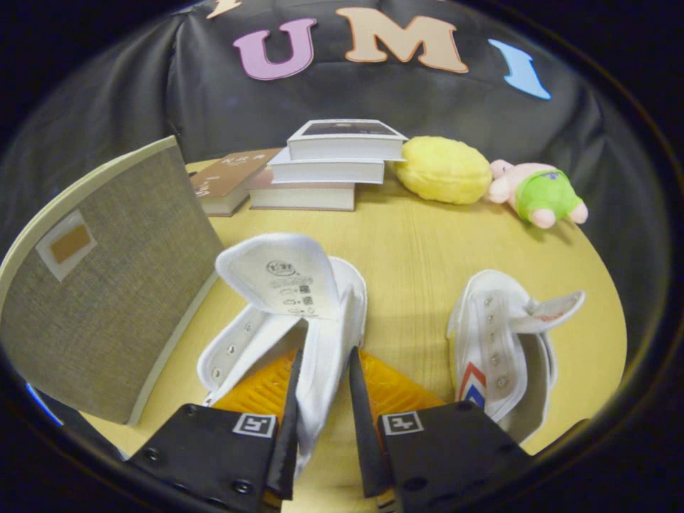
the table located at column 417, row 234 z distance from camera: 29.0 cm
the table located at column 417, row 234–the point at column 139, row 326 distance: 32.5 cm
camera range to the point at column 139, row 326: 13.2 cm
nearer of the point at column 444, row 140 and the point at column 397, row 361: The point at column 397, row 361
